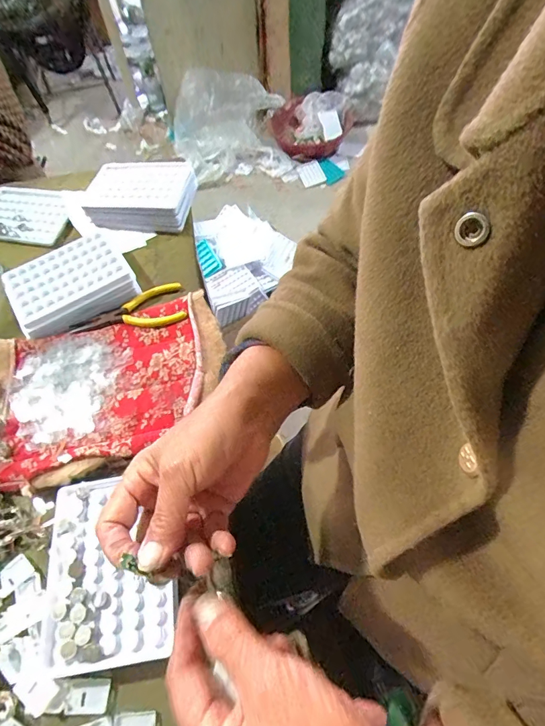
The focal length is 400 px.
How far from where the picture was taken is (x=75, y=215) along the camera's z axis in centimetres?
50.4

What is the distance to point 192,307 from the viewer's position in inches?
16.84

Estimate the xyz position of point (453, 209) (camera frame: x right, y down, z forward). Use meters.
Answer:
(0.062, -0.053, 0.136)

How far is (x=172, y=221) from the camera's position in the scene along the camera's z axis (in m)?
0.494

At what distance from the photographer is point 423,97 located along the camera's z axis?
7.23 inches

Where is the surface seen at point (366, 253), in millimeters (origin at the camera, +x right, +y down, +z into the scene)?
(51, -59, 213)

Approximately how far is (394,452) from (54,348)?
1.180ft

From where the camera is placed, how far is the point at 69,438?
36.3cm

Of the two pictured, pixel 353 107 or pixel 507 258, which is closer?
pixel 507 258

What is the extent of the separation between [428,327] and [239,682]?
19.9 centimetres

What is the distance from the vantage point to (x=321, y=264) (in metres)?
0.338

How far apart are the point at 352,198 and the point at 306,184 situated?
143.2 centimetres

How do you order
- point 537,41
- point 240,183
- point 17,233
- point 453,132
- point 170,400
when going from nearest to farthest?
point 537,41
point 453,132
point 170,400
point 17,233
point 240,183

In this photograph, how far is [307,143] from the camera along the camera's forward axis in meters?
1.673

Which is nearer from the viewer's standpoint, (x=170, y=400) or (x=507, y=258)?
(x=507, y=258)

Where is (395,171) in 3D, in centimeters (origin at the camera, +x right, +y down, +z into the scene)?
(6.1, -9.5, 19.6)

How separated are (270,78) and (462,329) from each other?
186.5 centimetres

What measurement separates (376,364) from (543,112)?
12.4 cm

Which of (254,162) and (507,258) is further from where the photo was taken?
(254,162)

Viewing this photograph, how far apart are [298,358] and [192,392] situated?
128 millimetres

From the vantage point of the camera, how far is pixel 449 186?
13.5 cm

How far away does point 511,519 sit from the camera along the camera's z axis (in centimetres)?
17.6

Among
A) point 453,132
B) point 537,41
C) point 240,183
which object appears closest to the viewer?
point 537,41
